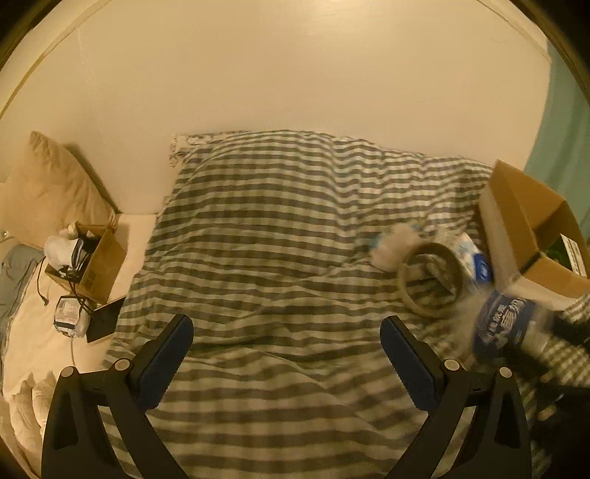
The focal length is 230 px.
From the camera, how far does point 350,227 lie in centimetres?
29.0

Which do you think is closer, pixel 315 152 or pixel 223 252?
pixel 223 252

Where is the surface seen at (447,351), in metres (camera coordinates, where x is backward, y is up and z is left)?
(-0.157, -0.094, -0.150)

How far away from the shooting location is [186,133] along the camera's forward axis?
0.387m

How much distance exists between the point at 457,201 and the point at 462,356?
265 mm

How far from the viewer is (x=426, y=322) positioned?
20.3 cm

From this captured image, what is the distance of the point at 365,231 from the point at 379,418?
225mm

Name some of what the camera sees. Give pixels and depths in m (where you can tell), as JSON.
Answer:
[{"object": "smaller cardboard box", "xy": [96, 262], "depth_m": 0.351}, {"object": "plain wall", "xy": [295, 74], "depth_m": 0.301}, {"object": "wrapped packet", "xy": [70, 317]}, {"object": "tape roll", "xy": [431, 280], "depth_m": 0.239}, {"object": "striped duvet", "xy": [277, 240], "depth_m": 0.273}, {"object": "beige pillow", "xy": [55, 184]}]

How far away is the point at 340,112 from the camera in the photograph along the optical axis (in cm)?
35.2

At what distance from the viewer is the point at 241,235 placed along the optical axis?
27.1cm

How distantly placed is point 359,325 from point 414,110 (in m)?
0.400

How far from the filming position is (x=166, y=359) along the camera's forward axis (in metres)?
0.075

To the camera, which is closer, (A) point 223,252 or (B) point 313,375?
(B) point 313,375

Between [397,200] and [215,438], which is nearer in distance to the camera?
[215,438]

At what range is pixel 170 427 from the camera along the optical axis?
0.103 m

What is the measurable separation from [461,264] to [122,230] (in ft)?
2.389

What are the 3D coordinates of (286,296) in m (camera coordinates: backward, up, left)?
(-0.226, -0.046, 0.000)

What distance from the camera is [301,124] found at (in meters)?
0.378
